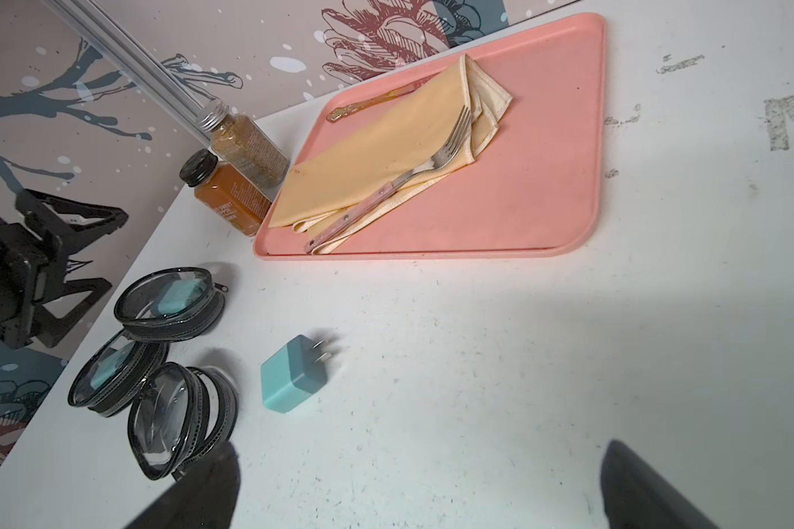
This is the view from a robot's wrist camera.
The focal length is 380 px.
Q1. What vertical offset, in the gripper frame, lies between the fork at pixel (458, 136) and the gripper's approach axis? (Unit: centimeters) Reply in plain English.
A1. Approximately 1.0cm up.

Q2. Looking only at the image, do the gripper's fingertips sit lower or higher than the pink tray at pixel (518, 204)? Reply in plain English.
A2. The gripper's fingertips are lower in the image.

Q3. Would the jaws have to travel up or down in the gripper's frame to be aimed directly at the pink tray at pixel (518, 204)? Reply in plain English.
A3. It's down in the gripper's frame.

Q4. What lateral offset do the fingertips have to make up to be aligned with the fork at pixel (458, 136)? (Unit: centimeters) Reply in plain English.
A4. Estimate: 3.5cm right.

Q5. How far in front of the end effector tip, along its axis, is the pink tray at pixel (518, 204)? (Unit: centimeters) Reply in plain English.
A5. The pink tray: 23.1cm.

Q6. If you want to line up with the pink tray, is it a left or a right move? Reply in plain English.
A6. Easy: right.

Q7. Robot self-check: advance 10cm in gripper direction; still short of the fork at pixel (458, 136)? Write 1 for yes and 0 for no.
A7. 1

